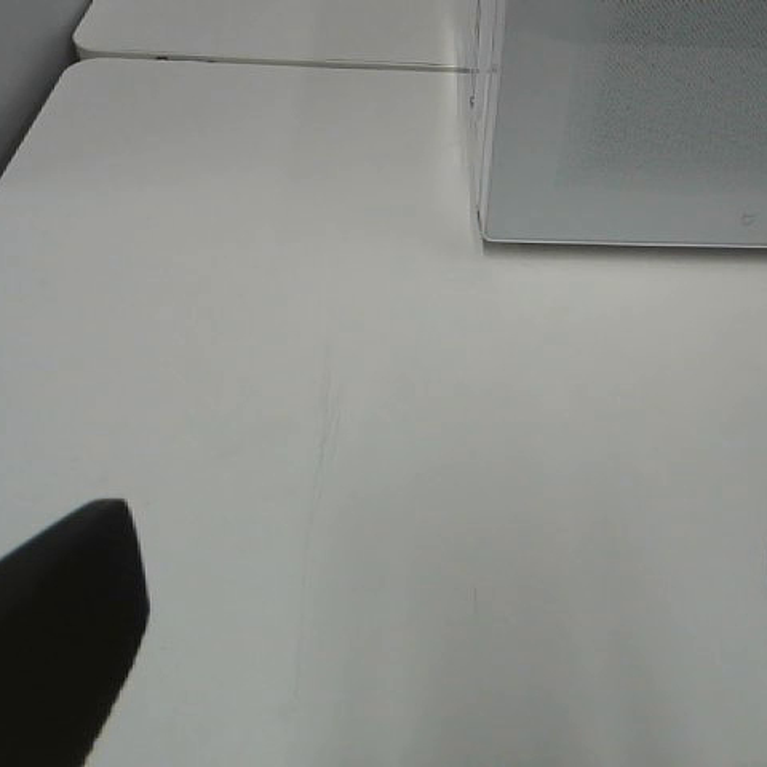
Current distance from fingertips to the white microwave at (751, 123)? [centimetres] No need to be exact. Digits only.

41

